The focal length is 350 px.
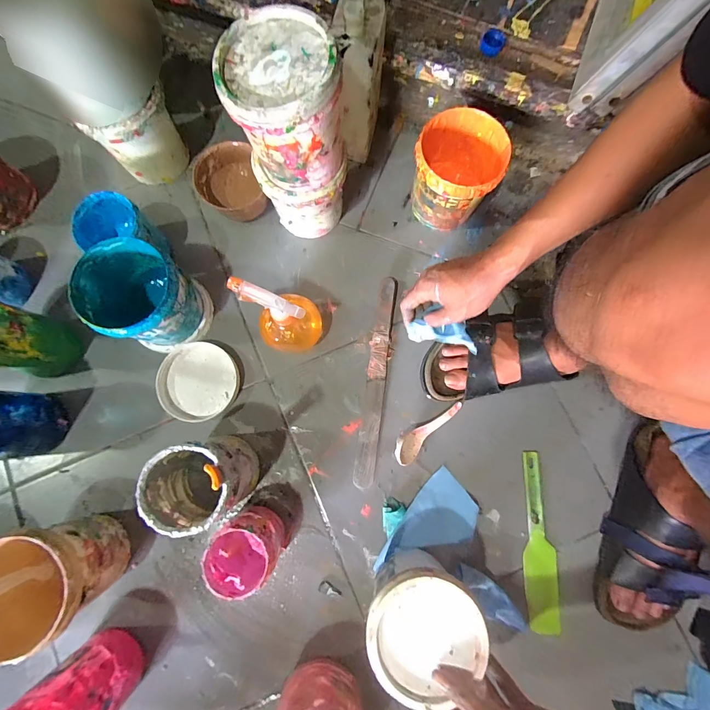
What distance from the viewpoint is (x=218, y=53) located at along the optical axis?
1.132ft

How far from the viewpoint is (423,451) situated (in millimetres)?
530

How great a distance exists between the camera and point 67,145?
0.542 m

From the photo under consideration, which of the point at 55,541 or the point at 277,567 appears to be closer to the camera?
the point at 55,541

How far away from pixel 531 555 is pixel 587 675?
16.6 centimetres

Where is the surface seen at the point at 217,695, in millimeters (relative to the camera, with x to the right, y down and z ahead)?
(-184, 455, 467)

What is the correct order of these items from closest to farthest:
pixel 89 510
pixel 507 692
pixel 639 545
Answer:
pixel 507 692 < pixel 639 545 < pixel 89 510

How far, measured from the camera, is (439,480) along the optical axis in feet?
1.702

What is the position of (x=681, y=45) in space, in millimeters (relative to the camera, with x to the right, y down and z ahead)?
(360, -341, 385)

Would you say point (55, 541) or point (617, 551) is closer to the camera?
point (55, 541)

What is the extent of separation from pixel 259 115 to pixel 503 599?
659 mm

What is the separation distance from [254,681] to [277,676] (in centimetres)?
3.0

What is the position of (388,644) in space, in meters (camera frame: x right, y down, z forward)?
(0.036, 0.313, 0.377)

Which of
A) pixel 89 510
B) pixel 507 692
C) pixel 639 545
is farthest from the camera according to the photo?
pixel 89 510

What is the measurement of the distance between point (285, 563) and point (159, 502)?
0.642 feet

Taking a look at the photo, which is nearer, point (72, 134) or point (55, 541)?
point (55, 541)

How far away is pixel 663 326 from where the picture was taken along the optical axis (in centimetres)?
13.9

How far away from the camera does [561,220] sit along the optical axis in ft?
1.147

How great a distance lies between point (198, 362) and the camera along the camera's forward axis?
53.5 centimetres

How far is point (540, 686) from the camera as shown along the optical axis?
464 millimetres

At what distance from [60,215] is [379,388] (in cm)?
59.4

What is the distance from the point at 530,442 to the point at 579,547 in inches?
6.20

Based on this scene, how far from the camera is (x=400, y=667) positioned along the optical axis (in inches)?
14.69
